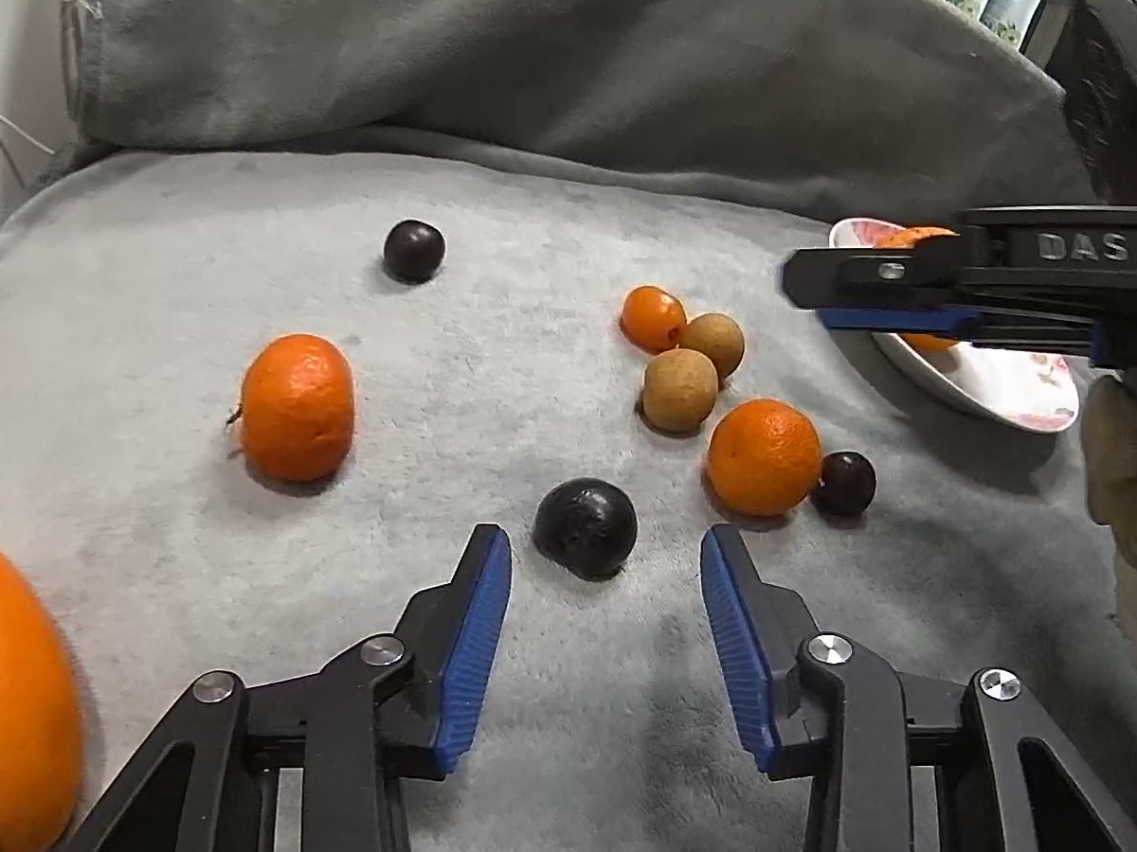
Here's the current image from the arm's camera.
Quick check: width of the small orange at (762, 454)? 3.6 cm
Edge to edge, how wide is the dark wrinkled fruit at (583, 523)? 2.7 cm
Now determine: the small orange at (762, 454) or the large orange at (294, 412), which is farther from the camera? the small orange
